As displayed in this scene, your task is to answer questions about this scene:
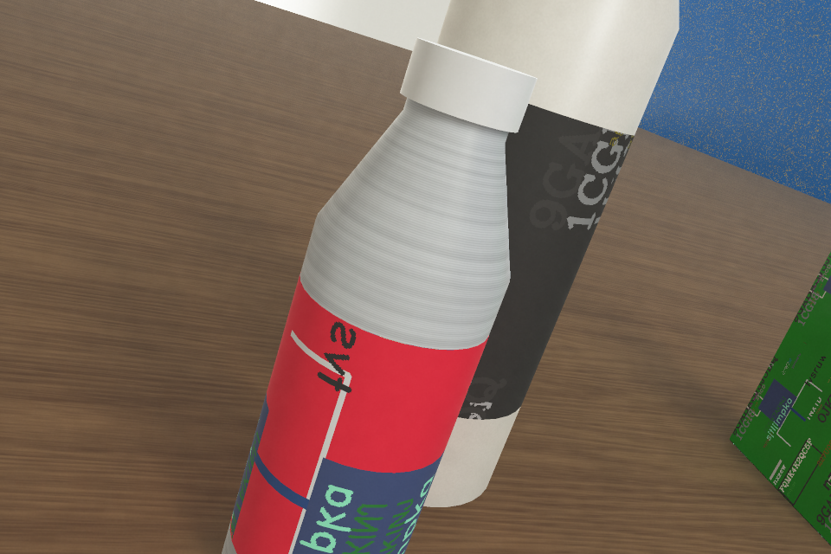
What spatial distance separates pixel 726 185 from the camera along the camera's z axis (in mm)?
2285

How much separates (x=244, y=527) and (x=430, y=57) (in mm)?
132

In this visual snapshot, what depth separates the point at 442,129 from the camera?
160mm

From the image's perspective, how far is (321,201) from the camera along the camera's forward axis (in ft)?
2.01

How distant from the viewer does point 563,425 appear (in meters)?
0.36

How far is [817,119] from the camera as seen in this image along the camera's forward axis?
342.9 centimetres

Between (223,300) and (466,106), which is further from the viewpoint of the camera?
(223,300)

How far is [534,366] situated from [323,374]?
11.7cm

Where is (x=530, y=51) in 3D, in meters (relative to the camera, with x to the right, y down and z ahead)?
(0.034, -0.068, 0.213)

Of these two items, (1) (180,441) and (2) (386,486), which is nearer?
(2) (386,486)

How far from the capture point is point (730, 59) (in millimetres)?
4009

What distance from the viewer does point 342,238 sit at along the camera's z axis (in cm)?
16.3

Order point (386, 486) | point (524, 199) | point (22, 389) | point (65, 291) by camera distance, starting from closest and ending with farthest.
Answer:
point (386, 486), point (524, 199), point (22, 389), point (65, 291)

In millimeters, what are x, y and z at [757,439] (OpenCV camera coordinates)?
(189, 89, 392)

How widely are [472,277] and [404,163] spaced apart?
3.0cm

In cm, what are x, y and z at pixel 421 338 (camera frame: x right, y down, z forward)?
(0.1, 1.4, 16.4)

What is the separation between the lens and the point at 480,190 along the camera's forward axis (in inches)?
6.42

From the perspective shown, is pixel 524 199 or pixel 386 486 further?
pixel 524 199

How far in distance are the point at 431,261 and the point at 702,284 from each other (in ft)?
2.30

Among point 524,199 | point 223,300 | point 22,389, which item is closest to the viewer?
point 524,199

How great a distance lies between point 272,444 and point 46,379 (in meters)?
0.13

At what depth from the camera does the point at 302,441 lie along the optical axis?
17.6 cm
